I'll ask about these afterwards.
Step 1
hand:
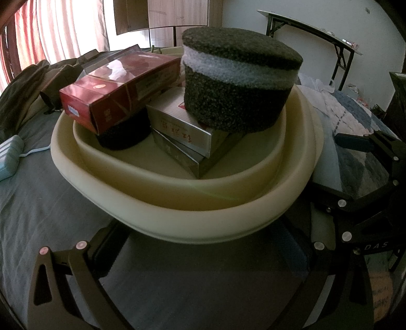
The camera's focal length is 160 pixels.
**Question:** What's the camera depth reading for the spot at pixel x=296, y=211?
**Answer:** 10.9 centimetres

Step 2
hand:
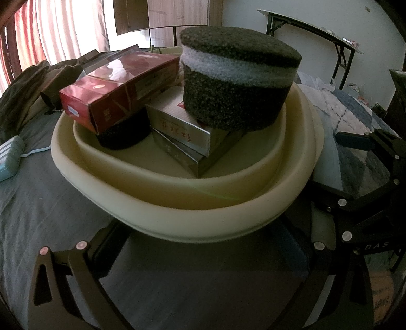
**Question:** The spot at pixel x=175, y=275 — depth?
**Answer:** 8.7 centimetres

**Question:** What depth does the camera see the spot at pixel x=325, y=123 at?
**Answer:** 20.8 centimetres

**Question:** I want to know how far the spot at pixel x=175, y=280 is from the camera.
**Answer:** 8.5 centimetres

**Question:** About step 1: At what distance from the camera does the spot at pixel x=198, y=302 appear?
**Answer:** 7.4 centimetres

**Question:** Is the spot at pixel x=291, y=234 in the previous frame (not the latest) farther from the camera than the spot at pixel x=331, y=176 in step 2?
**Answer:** no

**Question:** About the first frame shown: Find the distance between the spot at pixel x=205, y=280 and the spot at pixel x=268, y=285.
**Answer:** 4.3 centimetres

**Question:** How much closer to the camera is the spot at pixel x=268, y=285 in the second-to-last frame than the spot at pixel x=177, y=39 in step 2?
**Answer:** 117.3 centimetres

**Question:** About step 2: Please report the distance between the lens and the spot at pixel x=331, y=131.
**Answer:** 20.0 centimetres

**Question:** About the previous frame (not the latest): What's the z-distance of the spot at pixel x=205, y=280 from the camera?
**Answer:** 8.3 centimetres

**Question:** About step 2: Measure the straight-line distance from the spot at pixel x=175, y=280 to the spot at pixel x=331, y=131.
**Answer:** 29.3 centimetres

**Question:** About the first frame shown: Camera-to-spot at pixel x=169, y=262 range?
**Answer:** 9.0 centimetres

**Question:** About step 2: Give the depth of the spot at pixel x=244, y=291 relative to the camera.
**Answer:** 7.9 centimetres

